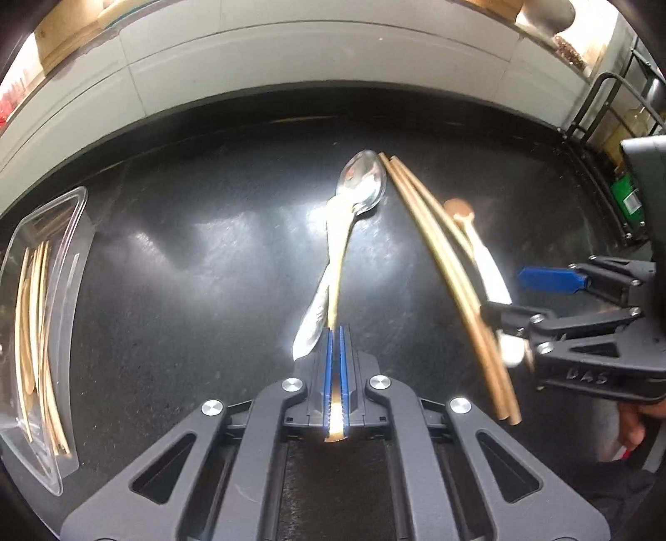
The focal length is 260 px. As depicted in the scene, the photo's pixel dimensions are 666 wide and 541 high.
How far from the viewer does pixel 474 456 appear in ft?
0.147

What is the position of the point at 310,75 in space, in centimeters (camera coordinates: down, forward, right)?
(-20.6, 21.4, -2.4)

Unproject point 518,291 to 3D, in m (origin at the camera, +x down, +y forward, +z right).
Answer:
(0.017, 0.168, 0.150)

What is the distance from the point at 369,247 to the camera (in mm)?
177

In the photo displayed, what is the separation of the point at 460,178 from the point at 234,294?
22.6cm

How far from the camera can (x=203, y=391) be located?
127 millimetres

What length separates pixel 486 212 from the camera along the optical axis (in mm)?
202

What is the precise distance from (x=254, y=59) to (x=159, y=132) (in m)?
0.133

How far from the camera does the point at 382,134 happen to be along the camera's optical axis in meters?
0.240

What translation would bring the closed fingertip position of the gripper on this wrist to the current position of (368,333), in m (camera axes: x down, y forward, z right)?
(0.004, 0.019, 0.021)

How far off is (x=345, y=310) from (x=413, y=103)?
0.838 ft

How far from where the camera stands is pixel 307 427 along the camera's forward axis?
66 mm

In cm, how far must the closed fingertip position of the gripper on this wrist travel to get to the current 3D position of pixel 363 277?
5.0

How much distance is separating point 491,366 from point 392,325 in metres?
0.076

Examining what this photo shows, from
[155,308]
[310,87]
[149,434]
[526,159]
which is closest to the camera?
[149,434]

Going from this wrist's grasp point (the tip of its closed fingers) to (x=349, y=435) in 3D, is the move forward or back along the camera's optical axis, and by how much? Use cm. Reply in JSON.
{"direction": "back", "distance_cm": 6.3}

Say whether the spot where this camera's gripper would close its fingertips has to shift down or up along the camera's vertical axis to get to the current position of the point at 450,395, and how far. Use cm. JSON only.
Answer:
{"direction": "down", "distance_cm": 4.4}

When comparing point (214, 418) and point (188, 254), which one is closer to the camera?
point (214, 418)

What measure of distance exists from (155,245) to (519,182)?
37.8 cm

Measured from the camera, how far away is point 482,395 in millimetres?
133

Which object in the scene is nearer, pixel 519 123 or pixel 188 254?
pixel 188 254

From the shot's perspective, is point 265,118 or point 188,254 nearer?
point 188,254

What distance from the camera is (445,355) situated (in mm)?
145

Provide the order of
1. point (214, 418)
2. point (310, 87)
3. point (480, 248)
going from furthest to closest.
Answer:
point (310, 87) > point (480, 248) > point (214, 418)

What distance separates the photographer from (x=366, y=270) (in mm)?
169

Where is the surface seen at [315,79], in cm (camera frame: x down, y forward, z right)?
(-20.5, 21.9, -1.9)

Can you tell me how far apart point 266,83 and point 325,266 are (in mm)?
210
